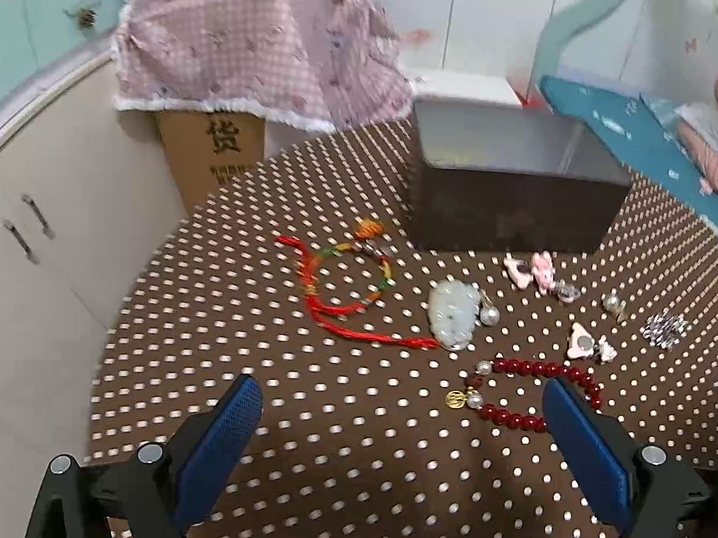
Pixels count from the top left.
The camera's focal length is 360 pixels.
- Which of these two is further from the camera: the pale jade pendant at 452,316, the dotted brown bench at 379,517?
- the pale jade pendant
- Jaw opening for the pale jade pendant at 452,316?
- around 2.7 cm
